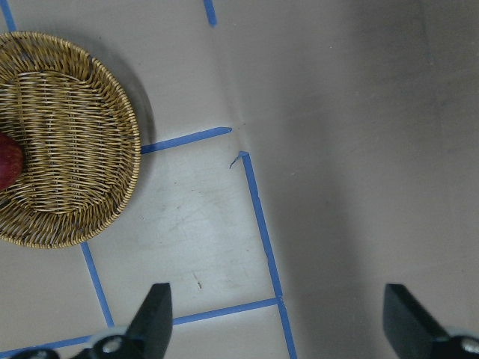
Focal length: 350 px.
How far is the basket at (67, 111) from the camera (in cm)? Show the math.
Real span ≈ 23.4 cm
Edges: (70, 43), (70, 245)
Apparent span = 245 - 43 = 202 px
Distance from the camera = focal length * real span / apparent span = 350 * 23.4 / 202 = 40.5 cm
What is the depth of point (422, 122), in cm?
41.6
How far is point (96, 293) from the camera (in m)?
0.47
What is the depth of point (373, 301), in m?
0.46
